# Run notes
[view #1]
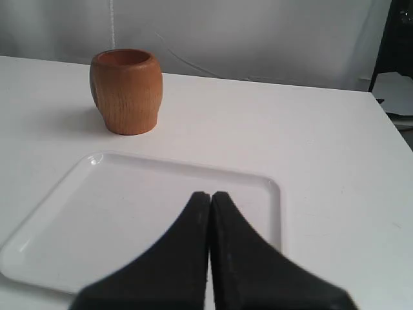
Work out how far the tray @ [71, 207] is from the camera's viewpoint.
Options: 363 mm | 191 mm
363 mm
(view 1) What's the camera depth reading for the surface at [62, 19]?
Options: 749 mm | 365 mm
749 mm
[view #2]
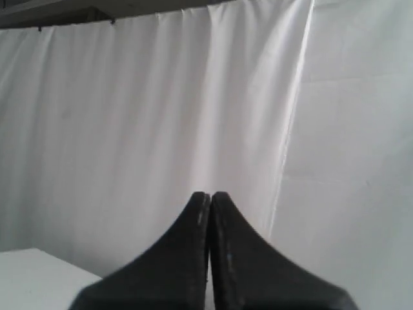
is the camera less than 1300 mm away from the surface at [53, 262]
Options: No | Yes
Yes
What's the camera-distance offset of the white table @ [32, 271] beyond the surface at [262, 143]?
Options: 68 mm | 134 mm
134 mm
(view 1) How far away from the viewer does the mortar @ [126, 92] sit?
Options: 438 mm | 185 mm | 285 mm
438 mm
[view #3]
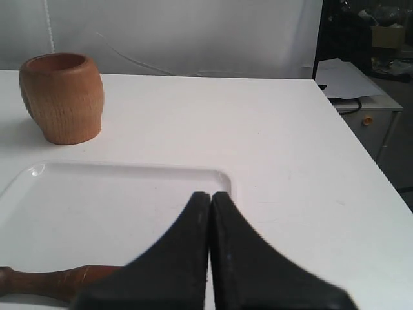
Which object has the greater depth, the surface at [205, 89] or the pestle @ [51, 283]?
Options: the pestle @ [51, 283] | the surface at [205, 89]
the surface at [205, 89]
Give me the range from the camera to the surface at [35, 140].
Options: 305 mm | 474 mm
474 mm
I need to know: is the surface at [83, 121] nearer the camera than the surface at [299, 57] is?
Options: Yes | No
Yes
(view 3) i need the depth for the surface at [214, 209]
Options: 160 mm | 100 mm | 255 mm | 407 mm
100 mm
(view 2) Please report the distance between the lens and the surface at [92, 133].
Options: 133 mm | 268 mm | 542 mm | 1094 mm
1094 mm
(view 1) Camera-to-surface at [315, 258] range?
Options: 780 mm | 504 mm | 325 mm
325 mm
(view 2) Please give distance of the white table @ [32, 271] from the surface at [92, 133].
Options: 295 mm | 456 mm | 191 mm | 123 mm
456 mm
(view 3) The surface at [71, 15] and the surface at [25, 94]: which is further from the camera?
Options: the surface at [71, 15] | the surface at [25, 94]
the surface at [71, 15]
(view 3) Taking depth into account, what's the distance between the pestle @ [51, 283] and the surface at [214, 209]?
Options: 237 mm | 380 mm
237 mm
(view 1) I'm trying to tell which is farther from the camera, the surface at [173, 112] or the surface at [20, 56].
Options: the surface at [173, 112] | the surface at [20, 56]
the surface at [20, 56]
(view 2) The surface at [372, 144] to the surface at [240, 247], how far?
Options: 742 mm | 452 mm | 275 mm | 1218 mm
742 mm
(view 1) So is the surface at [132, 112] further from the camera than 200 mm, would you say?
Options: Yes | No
Yes
